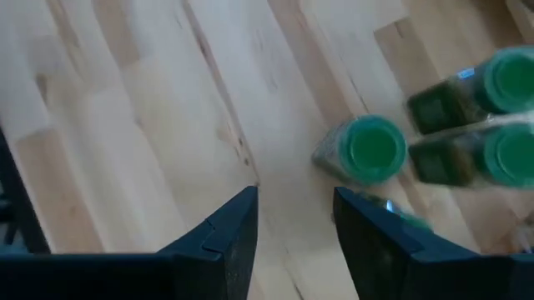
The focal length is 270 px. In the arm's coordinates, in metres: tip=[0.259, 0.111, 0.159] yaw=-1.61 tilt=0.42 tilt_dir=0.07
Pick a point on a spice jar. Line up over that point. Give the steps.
Spice jar: at (479, 158)
Spot straight below the gripper: (289, 178)
Offset right in the picture ≈ 0.127 m
Offset up in the picture ≈ 0.018 m
Picture right, in the arm's axes = (cos(yaw), sin(yaw)) = (cos(-1.61), sin(-1.61)) = (-0.039, -0.999)
Picture up, in the arm's axes = (-sin(yaw), cos(yaw)) = (0.999, -0.039)
Move = offset right × picture right + offset up × picture up = 0.127 × (-0.039, -0.999) + 0.018 × (0.999, -0.039) = (0.013, -0.128) m
Goal = tip + move = (0.259, 0.111) + (0.013, -0.128) = (0.272, -0.017) m
Distance to move = √(0.013² + (-0.128)²) = 0.129 m
Lined up before moving (within 0.02 m)? 0.129 ≥ 0.02, so no
